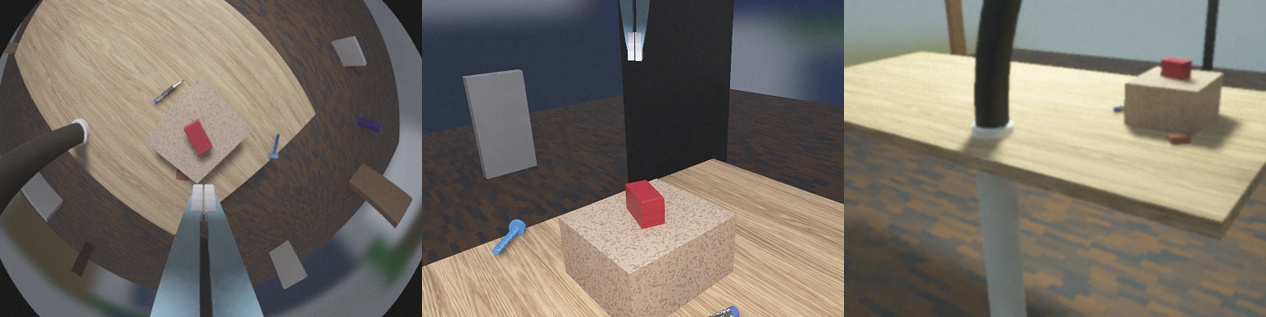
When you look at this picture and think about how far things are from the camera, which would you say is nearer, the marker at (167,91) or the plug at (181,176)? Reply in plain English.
The marker is nearer.
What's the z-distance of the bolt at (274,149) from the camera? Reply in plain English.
It's 41.0cm away.
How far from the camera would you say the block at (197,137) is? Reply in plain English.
About 26.0cm from the camera.
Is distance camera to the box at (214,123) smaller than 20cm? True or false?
False
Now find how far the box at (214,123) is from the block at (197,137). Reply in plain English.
Close to 5.4cm.
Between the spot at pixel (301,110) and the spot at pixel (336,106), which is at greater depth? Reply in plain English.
The spot at pixel (336,106) is deeper.
